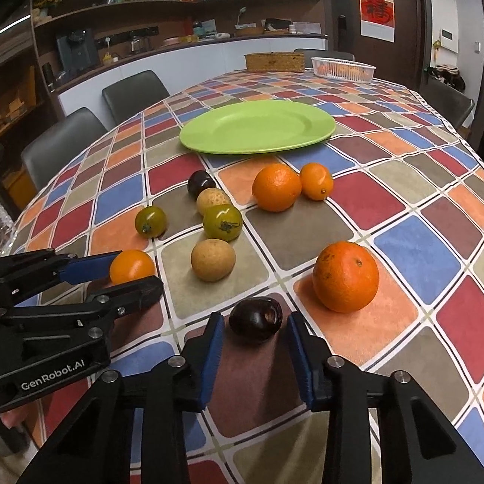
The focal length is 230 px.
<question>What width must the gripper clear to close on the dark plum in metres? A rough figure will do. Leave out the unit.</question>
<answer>0.03</answer>
